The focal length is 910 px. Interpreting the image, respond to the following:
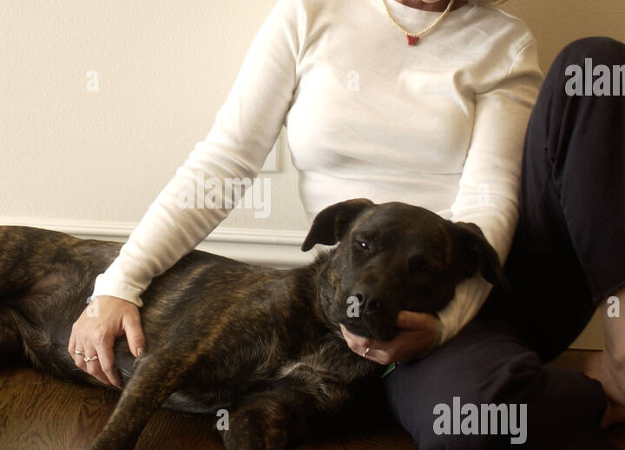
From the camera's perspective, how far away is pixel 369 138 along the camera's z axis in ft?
8.38

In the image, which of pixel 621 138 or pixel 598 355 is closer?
pixel 621 138

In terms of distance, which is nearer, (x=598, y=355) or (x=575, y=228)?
(x=575, y=228)

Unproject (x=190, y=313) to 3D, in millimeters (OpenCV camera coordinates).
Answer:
(-328, 237, 2430)

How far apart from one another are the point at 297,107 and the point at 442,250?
2.14 feet

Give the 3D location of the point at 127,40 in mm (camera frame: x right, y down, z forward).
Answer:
(-626, -624, 3037)

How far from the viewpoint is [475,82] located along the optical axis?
260 cm

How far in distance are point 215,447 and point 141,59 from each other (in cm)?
138

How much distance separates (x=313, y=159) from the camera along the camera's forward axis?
2.62 meters

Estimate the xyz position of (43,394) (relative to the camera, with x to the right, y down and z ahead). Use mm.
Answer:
(-780, 494, 2583)

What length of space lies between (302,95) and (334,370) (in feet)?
2.59

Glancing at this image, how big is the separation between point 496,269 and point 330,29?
862mm

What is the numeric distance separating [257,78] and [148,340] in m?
0.81

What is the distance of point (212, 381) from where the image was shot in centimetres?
236

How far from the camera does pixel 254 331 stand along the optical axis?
2.40 m

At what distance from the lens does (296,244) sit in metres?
3.18

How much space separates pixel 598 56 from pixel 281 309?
101 centimetres

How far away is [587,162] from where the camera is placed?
2.27m

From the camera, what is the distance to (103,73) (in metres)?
3.06

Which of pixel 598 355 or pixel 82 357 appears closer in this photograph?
pixel 82 357

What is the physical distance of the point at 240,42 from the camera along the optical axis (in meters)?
3.04
